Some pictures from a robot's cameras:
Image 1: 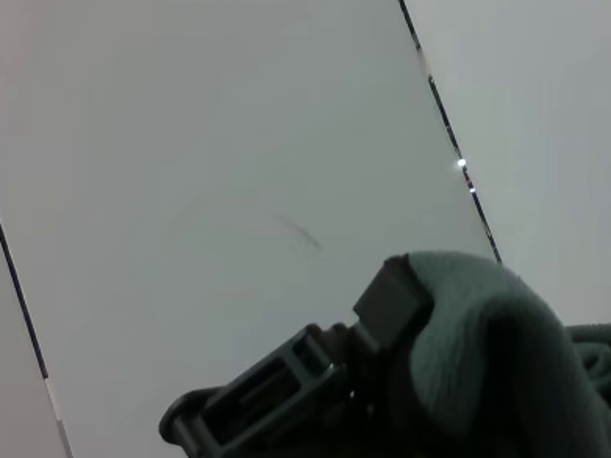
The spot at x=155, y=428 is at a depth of 30.7 inches.
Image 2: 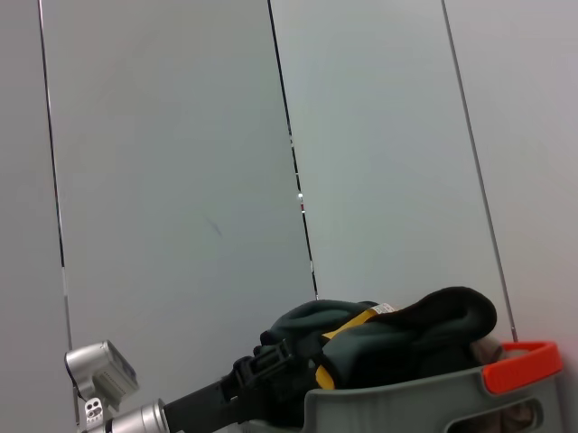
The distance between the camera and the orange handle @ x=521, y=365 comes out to 19.2 inches.
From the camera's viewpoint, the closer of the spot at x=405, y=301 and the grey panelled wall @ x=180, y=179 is the spot at x=405, y=301.
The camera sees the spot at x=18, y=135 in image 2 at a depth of 32.8 inches.
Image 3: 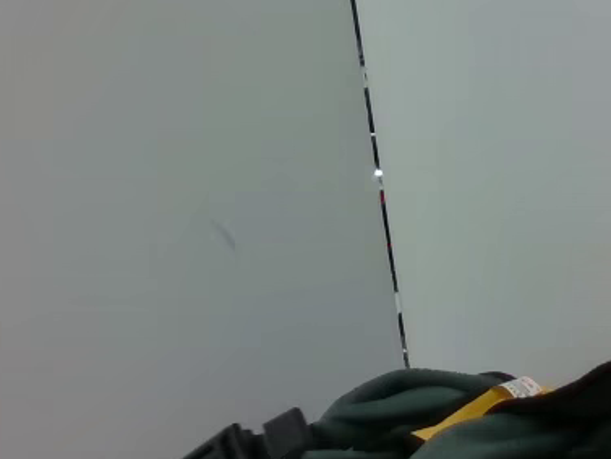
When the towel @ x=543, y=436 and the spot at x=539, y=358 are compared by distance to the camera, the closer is the towel @ x=543, y=436.
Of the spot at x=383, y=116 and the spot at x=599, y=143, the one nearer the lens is the spot at x=599, y=143.
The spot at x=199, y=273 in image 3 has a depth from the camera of 36.9 inches.
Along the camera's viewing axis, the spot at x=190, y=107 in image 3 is 37.9 inches out.
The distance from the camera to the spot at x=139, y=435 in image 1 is 30.5 inches.
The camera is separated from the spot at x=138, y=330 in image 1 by 31.4 inches.
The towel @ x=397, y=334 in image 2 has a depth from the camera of 20.5 inches.
